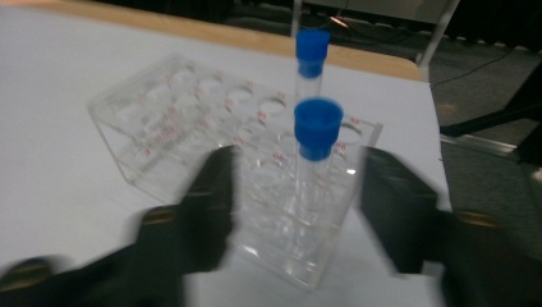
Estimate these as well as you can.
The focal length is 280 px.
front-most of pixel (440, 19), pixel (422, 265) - pixel (422, 265)
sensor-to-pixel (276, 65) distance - 33.7 cm
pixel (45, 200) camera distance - 20.0 cm
